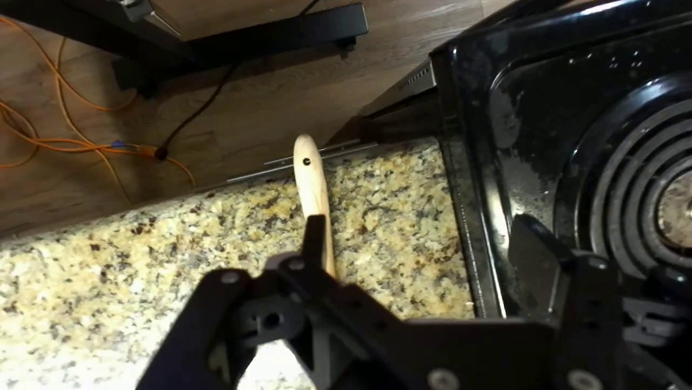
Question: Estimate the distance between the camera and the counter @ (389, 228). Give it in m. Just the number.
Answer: 0.35

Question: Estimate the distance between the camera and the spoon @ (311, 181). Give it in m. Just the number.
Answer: 0.31

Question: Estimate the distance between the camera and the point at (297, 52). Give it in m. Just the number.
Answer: 1.41

